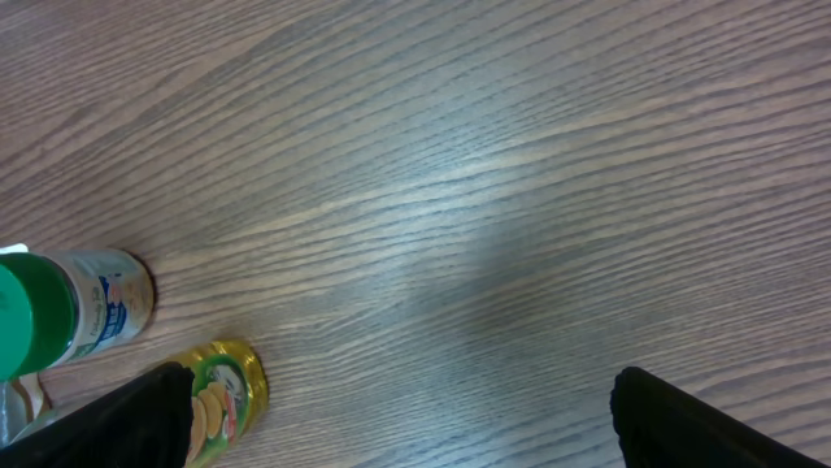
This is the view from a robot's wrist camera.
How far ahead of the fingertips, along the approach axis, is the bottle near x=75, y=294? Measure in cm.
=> approx. 12.1 cm
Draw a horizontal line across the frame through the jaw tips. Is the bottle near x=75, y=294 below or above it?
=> above
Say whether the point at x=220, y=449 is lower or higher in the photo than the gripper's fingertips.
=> lower
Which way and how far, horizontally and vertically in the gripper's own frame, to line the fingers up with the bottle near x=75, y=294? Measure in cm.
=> left: 18.6 cm; down: 5.5 cm
